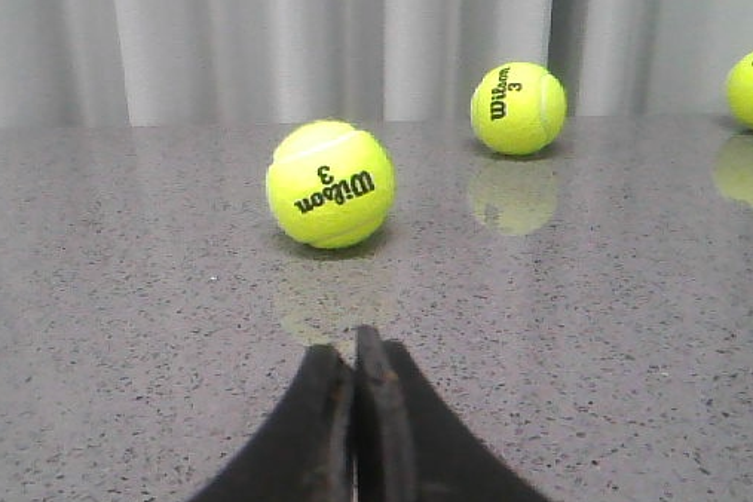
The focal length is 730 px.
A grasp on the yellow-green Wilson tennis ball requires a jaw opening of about 6.3 centimetres.
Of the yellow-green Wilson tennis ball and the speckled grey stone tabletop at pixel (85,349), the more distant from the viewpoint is the yellow-green Wilson tennis ball.
